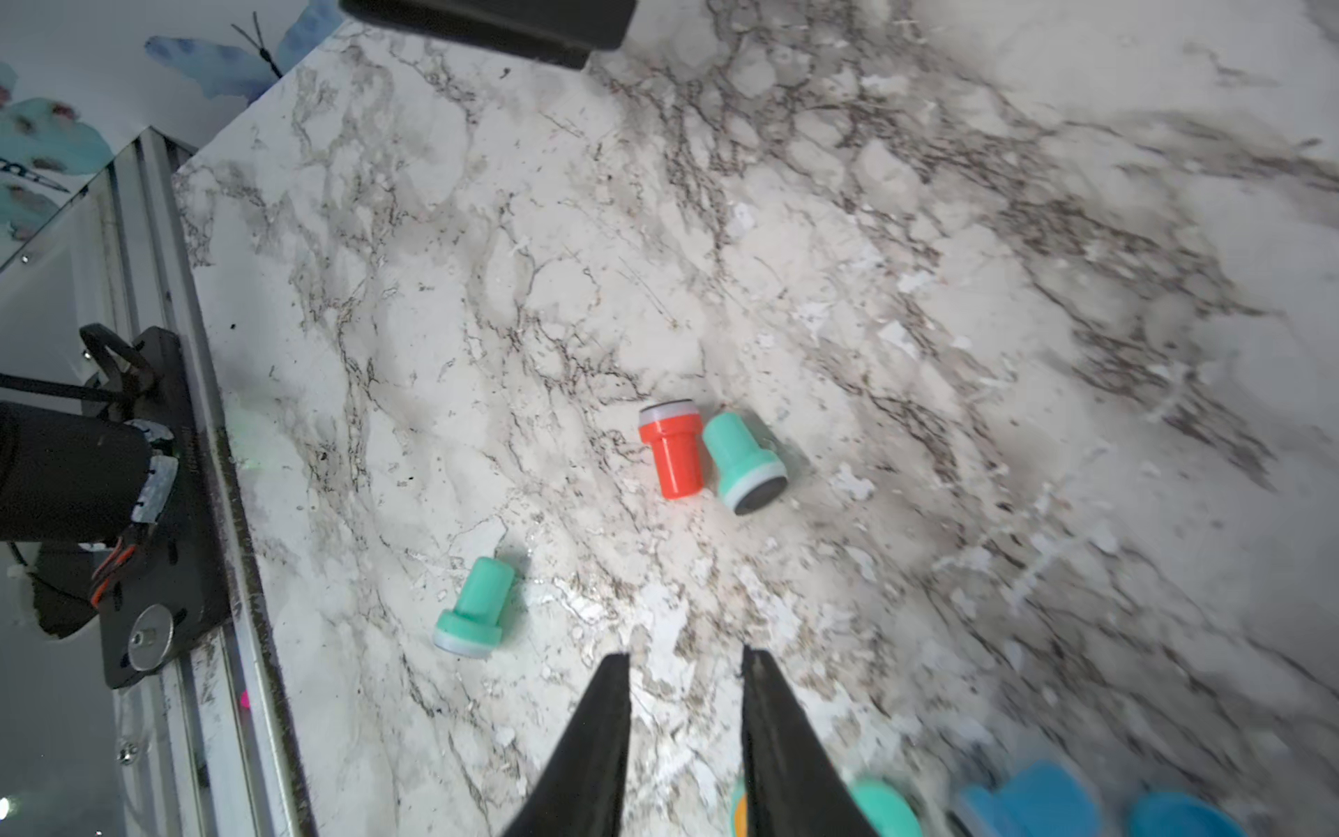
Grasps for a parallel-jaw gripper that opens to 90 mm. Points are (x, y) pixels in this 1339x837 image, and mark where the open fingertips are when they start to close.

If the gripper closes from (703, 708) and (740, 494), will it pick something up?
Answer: No

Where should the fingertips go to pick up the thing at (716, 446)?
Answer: [[696, 534], [730, 389]]

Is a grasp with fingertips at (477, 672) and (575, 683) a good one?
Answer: No

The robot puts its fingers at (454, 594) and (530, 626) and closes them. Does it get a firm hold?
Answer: Yes

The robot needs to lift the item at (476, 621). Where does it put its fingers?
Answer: [[447, 601], [531, 608]]

